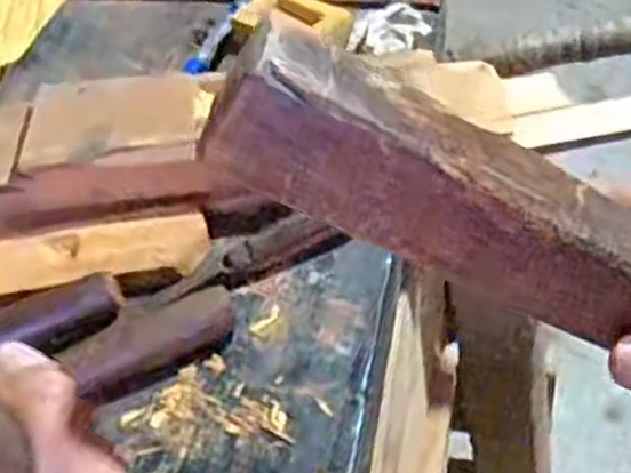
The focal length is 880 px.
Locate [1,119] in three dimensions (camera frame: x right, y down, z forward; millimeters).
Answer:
(-244, -92, 700)

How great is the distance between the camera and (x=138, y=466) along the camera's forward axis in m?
0.546

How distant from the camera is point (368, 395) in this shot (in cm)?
55.7

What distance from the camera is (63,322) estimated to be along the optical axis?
0.604 m

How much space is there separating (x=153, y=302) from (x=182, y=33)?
345 mm

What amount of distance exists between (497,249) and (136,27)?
682 millimetres

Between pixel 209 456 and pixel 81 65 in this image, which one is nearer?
pixel 209 456

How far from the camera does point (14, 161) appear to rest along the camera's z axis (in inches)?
25.74

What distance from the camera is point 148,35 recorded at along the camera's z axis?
0.850 meters

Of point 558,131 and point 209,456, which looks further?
point 558,131

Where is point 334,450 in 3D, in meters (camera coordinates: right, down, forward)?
(0.012, 0.128, 0.535)

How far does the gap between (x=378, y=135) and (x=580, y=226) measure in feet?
0.233

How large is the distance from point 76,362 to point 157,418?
2.78 inches

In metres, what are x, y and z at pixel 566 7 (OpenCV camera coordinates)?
(0.592, -0.540, 2.005)

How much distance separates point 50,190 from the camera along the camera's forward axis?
652mm

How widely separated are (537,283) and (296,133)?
90 mm

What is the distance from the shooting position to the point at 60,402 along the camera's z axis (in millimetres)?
251

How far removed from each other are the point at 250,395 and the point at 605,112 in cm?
35.2

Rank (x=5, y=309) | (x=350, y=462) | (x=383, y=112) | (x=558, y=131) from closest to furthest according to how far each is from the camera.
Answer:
(x=383, y=112)
(x=350, y=462)
(x=5, y=309)
(x=558, y=131)

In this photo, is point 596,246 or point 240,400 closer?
point 596,246

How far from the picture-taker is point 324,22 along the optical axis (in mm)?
816

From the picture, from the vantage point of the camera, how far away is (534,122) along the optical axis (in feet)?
2.196

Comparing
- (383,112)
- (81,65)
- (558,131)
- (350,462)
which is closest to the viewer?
(383,112)
